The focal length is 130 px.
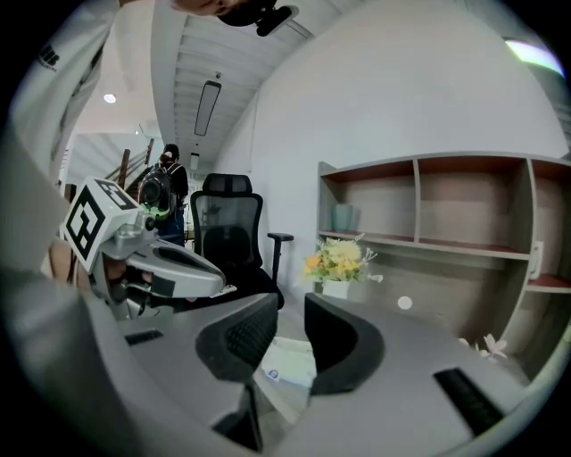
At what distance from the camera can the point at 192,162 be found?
2.915 meters

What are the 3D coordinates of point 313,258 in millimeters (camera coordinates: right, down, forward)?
(57, 77, 324)

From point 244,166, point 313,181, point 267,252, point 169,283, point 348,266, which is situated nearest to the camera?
point 169,283

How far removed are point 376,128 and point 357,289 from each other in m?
0.647

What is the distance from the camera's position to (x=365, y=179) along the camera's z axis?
0.459 m

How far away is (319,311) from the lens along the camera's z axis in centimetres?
8.5

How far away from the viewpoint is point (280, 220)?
891 millimetres

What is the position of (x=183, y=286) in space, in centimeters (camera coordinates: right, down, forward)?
(-10.6, 5.9, 10.7)

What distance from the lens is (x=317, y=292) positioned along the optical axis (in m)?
0.504

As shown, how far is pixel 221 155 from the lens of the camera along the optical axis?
8.761ft

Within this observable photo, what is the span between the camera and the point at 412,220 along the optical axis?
1.114 feet

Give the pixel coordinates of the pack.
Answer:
[287, 364]

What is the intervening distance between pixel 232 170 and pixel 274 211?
55.11 inches

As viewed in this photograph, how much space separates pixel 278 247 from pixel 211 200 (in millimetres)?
604

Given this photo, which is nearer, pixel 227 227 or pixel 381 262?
pixel 381 262

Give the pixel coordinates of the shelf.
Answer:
[447,213]

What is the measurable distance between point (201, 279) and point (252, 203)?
938 mm

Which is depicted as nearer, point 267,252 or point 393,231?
point 393,231

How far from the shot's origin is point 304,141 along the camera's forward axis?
2.302 ft
